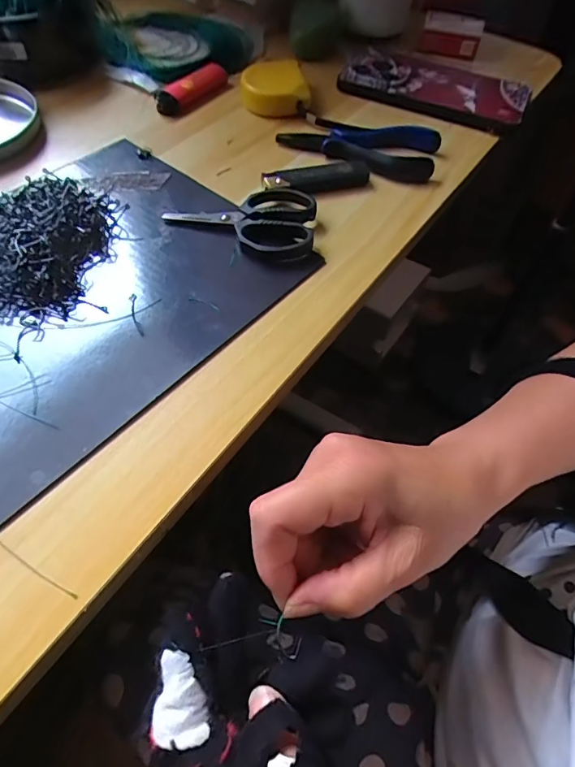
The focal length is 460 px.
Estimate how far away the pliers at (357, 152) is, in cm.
36.5
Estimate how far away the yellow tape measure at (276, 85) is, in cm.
39.8
